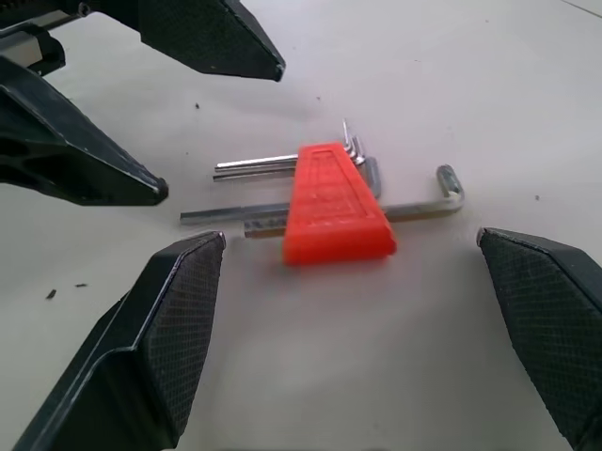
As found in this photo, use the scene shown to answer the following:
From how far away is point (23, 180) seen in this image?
0.078m

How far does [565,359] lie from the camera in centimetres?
6.6

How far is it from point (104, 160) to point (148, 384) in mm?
43

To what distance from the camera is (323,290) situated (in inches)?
4.17

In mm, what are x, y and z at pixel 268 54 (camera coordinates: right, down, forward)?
(-9, -52, 112)

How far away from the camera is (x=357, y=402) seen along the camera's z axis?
3.33 inches

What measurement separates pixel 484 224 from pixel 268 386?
3.14 inches

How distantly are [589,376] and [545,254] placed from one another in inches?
0.88

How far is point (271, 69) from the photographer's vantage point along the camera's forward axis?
0.114 meters

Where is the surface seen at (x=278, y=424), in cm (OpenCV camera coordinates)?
(-0.4, 4.5, 8.3)

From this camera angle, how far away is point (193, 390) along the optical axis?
2.92 inches

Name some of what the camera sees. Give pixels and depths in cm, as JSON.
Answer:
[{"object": "loose hex key", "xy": [423, 204], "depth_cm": 11.9}]

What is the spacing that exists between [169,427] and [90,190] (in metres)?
0.049

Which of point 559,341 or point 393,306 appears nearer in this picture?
point 559,341

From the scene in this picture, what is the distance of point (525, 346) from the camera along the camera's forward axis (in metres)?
0.077

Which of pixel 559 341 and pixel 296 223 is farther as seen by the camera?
pixel 296 223

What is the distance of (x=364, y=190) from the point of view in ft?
0.347

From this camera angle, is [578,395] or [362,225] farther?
[362,225]
